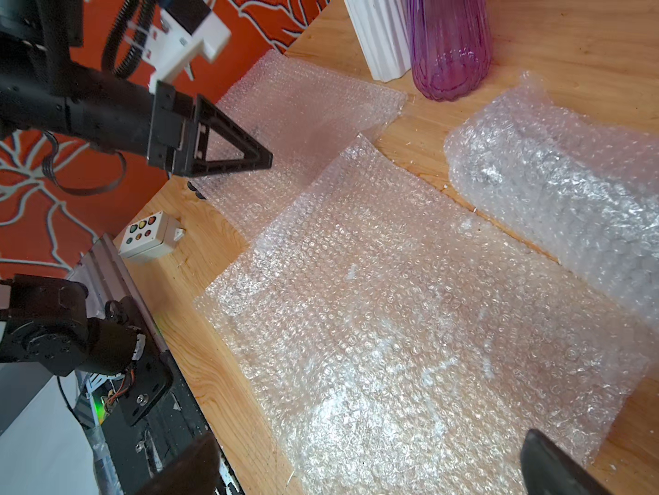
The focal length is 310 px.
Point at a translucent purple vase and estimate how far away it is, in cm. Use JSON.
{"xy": [450, 35], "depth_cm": 39.0}
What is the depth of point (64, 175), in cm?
55.3
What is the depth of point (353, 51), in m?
0.580
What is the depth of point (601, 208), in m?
0.208
